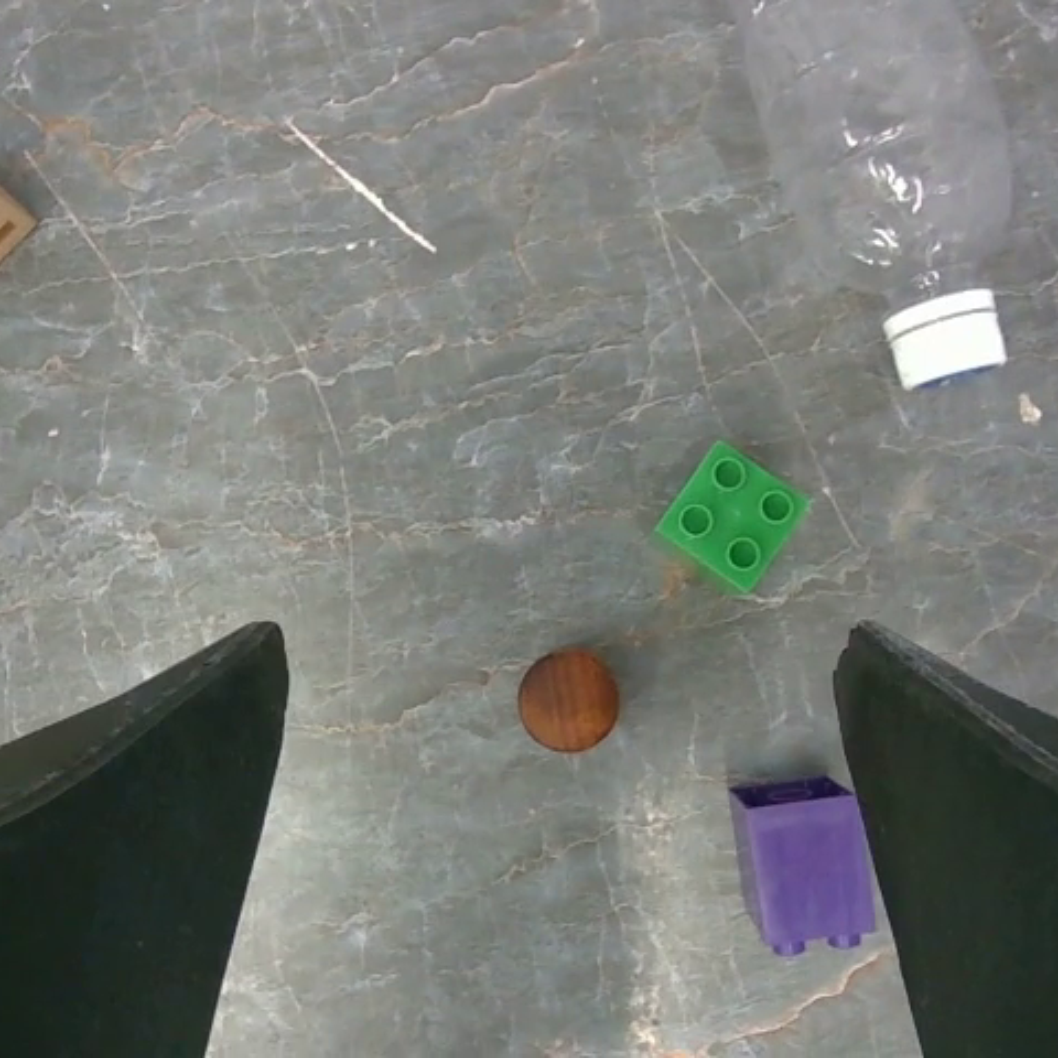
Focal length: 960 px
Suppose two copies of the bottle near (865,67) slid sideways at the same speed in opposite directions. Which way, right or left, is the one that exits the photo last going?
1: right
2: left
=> 2
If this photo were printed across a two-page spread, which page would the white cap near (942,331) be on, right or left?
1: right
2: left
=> 1
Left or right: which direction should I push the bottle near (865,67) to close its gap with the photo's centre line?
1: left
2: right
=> 1
